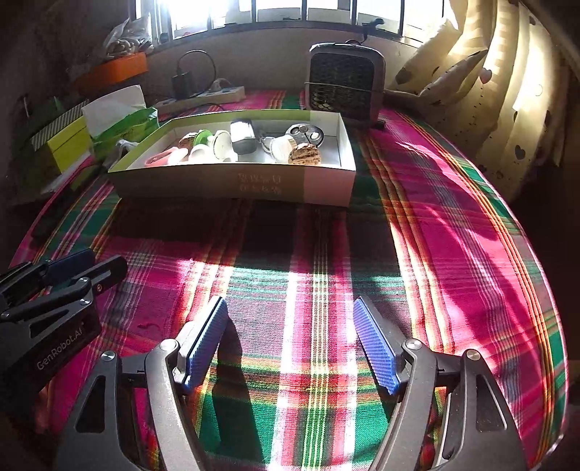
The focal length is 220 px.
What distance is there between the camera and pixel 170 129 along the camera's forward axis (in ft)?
0.854

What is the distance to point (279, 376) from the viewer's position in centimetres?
9.8

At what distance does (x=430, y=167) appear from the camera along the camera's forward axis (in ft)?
0.761

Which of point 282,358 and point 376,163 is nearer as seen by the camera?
point 282,358

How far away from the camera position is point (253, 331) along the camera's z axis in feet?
0.376

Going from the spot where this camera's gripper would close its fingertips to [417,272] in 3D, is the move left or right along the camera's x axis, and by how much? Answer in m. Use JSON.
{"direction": "right", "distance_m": 0.089}

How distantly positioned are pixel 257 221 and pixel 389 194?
124 millimetres

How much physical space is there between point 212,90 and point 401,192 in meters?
0.487

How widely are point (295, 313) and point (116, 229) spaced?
18.1cm

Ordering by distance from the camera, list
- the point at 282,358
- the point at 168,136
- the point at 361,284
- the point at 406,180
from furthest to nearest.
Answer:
1. the point at 168,136
2. the point at 406,180
3. the point at 361,284
4. the point at 282,358

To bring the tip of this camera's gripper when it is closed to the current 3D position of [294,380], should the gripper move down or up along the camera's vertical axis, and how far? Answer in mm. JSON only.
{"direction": "down", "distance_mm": 32}

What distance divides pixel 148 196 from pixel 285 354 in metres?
0.192

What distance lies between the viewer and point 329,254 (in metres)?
0.148

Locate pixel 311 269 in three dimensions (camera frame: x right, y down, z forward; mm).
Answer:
(15, 17, 140)

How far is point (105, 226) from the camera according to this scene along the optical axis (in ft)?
0.558

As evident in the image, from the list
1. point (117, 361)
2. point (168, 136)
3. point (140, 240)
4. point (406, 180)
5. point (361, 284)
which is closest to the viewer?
point (117, 361)

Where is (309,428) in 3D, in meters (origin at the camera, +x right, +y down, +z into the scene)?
(0.010, 0.089, 0.080)

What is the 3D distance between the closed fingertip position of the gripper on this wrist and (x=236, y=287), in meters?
0.034

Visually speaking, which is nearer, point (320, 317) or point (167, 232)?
point (320, 317)

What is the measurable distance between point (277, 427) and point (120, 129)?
451 millimetres

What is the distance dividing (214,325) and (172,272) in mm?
65

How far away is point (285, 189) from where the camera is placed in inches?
6.61

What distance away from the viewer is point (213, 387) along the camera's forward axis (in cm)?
9.3

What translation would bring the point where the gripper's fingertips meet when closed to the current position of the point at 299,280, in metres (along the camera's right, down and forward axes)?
(0.006, -0.014, 0.006)

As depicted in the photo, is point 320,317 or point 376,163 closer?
point 320,317

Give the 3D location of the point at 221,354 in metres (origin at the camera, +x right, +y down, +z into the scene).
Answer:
(-0.036, 0.059, 0.105)

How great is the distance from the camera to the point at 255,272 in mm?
139
